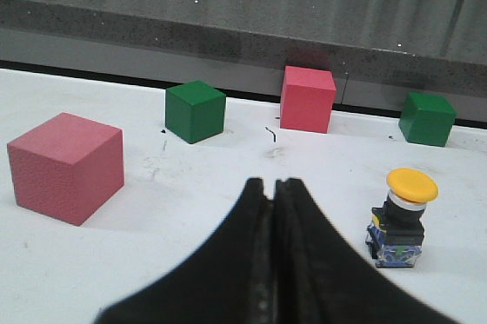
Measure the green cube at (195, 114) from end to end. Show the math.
True size ≈ 7.1 cm
Opposite edges: (195, 81), (195, 142)
Size in the image = 142 − 81 = 61 px
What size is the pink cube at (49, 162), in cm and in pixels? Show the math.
True size ≈ 9.4 cm
Opposite edges: (8, 150), (123, 184)
Size in the image = √((123 − 8)² + (184 − 150)²) = 120 px
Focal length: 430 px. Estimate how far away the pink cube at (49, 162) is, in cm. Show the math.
Distance = focal length × true size ÷ size in the image = 430 × 9.4 ÷ 120 = 33.7 cm
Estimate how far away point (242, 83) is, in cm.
58.2
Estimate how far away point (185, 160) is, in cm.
43.6
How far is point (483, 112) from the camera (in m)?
0.59
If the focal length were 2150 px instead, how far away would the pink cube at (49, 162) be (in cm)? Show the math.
Distance = focal length × true size ÷ size in the image = 2150 × 9.4 ÷ 120 = 168.4 cm
